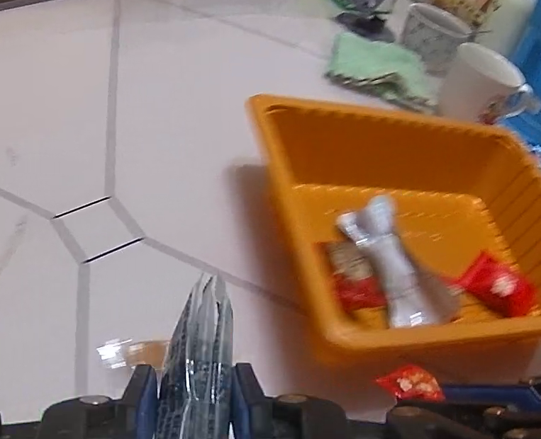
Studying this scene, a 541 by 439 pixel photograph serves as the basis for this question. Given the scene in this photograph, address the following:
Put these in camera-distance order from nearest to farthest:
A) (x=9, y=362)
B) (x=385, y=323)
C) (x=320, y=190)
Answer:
(x=9, y=362) < (x=385, y=323) < (x=320, y=190)

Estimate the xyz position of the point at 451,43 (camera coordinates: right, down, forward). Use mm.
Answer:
(235, -224, 623)

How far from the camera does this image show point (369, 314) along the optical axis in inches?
13.82

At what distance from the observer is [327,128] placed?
406 mm

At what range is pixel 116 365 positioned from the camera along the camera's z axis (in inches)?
11.00

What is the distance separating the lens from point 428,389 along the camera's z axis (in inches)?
8.03

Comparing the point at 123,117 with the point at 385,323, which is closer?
the point at 385,323

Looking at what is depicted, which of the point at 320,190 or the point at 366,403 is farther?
the point at 320,190

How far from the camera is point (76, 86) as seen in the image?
0.45 metres

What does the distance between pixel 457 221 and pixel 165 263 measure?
10.40 inches

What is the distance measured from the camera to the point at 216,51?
55.4 centimetres

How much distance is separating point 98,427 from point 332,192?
0.35 m

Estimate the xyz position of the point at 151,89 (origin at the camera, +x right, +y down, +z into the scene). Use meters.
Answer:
(-0.108, -0.122, 0.472)

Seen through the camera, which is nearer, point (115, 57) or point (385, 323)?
point (385, 323)

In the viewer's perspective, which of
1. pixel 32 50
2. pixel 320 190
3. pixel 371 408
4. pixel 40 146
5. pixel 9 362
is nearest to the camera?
pixel 9 362

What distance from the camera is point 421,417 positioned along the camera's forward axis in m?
0.10

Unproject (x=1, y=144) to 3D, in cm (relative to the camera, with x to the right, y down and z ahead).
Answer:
(-20.8, -6.2, 37.2)

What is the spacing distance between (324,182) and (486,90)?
9.20 inches

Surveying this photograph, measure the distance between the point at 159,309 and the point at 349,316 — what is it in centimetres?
12.5

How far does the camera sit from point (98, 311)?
30.0 centimetres

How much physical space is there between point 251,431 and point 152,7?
1.959 feet

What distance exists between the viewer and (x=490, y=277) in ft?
1.26

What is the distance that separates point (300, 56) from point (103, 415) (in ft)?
1.80
